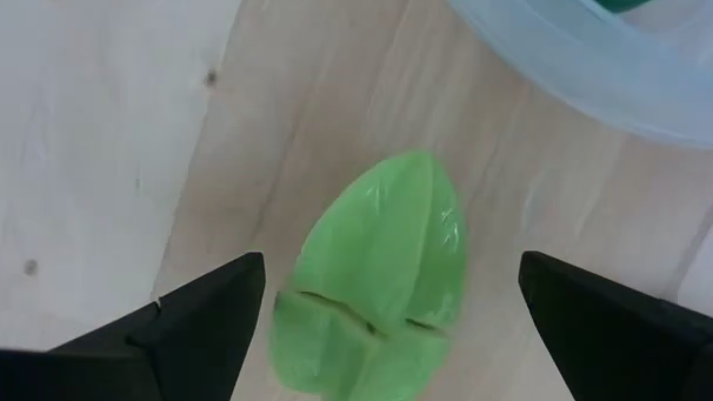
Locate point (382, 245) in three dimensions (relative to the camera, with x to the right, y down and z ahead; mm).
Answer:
(7, 12, 102)

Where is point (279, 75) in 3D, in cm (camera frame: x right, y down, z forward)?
(-2.4, -3.9, 12.0)

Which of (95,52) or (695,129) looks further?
(695,129)

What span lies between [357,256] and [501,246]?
0.064 m

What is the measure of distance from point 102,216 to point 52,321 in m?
0.041

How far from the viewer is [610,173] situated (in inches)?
5.42

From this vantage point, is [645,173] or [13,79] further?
[645,173]

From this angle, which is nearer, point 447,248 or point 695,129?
point 447,248

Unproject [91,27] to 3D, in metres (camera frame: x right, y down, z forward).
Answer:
(-0.078, -0.051, 0.112)

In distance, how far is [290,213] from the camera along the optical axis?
0.129m

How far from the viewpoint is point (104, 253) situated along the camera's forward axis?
0.125 meters

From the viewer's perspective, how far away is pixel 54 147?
118mm

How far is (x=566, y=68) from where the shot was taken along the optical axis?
129 millimetres

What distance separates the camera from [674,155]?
13.9 cm

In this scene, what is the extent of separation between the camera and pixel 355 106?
12.4 centimetres

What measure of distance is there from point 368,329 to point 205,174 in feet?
0.233

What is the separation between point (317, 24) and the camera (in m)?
0.118

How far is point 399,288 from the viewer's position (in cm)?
10.2

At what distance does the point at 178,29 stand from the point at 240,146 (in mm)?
39

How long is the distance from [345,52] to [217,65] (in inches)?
1.57

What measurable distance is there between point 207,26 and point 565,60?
117 mm
